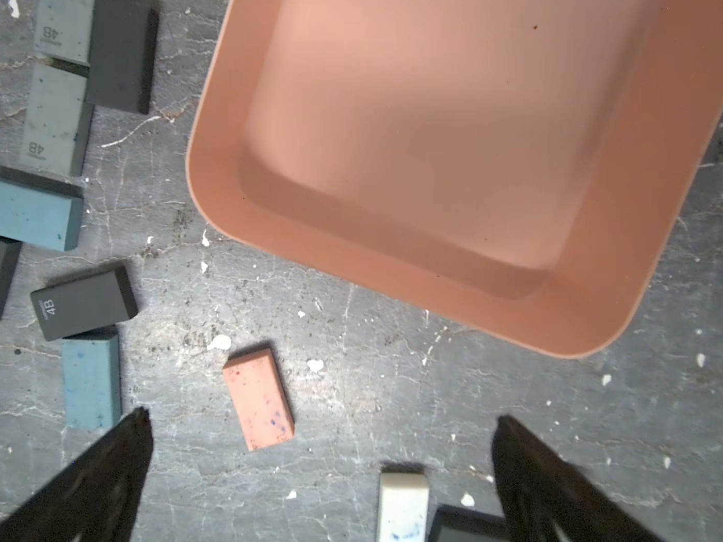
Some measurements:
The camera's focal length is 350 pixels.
1. Before I go further, how long is the teal eraser at 91,352? Answer in centimeters.
That's around 4.7 cm.
2. Distance of the teal eraser at 91,352 from the lens? Answer in centimeters.
It's about 17.4 cm away.
